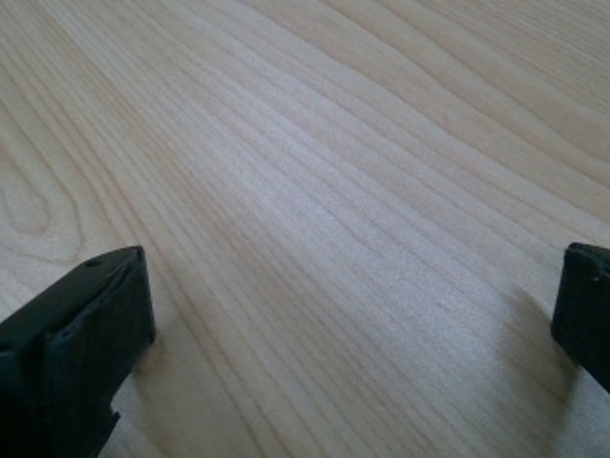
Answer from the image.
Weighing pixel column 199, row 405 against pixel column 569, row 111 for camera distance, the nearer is pixel column 199, row 405.
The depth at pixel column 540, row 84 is 13.0 centimeters.
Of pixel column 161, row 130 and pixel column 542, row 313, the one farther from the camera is pixel column 161, row 130.
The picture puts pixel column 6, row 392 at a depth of 5.1 centimeters.
